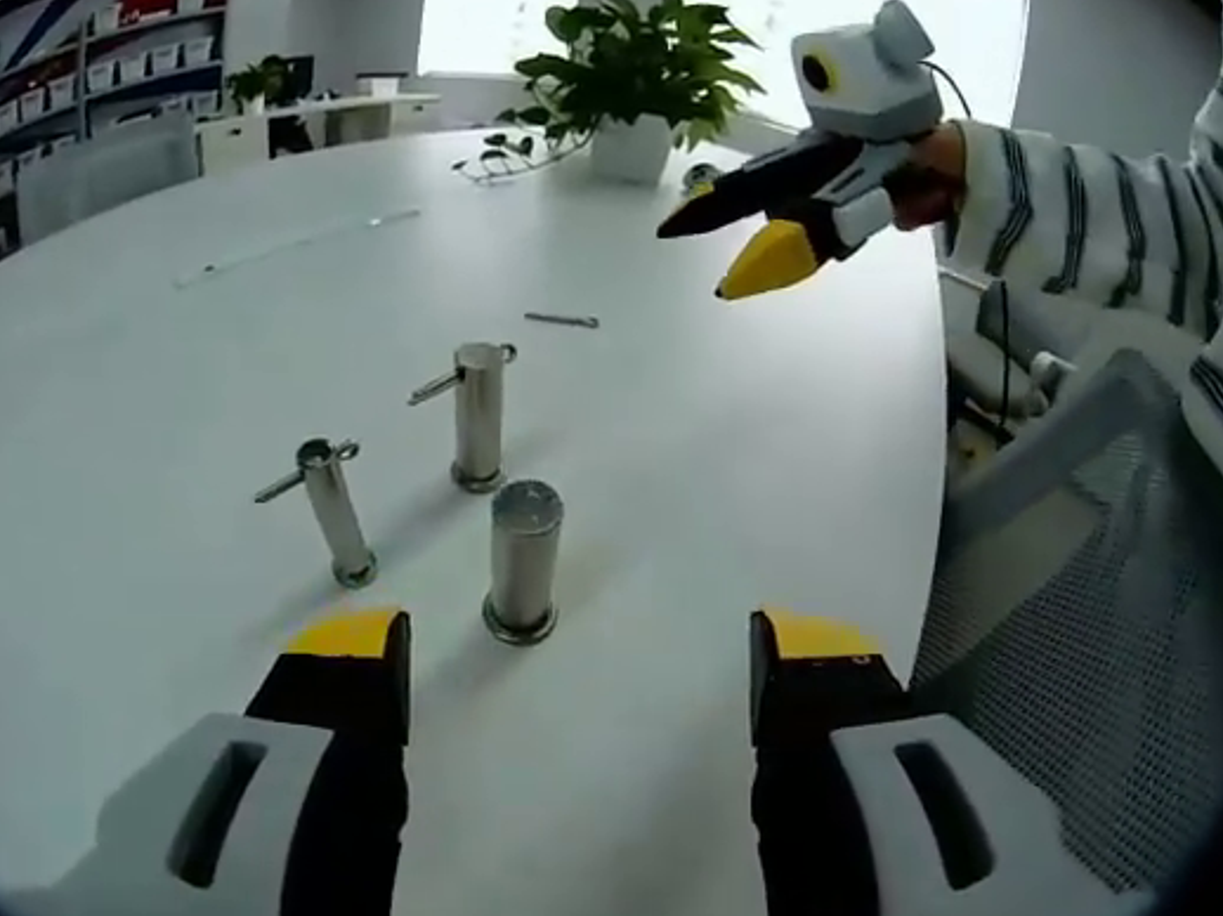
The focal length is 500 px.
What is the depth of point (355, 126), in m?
2.939
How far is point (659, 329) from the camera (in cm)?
36.2
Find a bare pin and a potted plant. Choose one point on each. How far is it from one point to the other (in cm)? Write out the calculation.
Bare pin: at (522, 558), depth ≈ 13.3 cm
Potted plant: at (643, 62), depth ≈ 63.7 cm
Gap in the image plane ≈ 57.5 cm
Depth gap = 63.7 − 13.3 = 50.4 cm
Total distance = √(gap in the image plane² + depth gap²) = √(57.5² + 50.4²) = 76.5 cm
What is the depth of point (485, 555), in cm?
19.0
